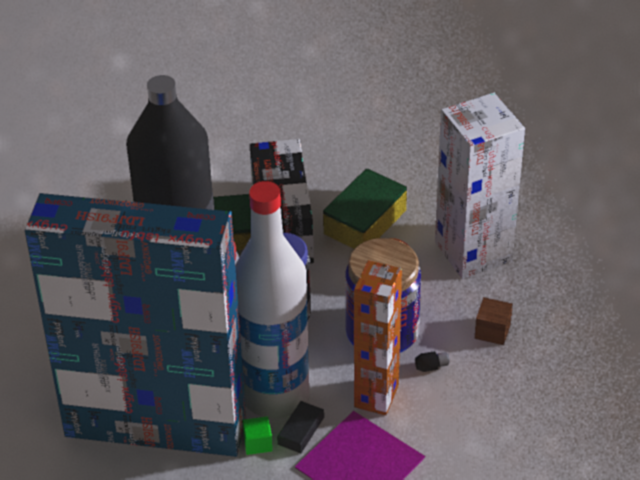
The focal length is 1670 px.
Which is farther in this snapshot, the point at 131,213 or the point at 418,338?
the point at 418,338

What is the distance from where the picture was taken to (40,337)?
1903mm

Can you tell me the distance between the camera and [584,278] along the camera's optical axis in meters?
1.956

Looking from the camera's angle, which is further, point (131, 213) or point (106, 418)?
point (106, 418)

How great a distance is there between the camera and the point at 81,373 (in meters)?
1.717

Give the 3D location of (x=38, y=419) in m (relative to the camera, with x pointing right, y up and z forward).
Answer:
(-0.307, -0.196, 1.817)

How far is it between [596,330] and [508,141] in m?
0.245

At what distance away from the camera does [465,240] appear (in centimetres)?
191.4

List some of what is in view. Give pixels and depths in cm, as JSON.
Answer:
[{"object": "plug", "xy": [431, 361], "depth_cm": 184.4}, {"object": "tile", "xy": [360, 454], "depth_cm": 177.2}]

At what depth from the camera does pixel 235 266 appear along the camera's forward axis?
1705 millimetres

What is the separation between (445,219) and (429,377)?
0.202 metres

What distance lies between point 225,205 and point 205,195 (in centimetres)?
18.9

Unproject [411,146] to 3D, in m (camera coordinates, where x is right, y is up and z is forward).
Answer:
(0.117, 0.119, 2.127)

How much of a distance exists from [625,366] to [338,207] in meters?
0.389

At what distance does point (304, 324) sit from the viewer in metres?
1.742

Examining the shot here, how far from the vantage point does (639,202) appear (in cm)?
204.7

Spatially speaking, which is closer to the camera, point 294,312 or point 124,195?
point 294,312

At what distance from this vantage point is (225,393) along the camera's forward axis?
170.3 centimetres
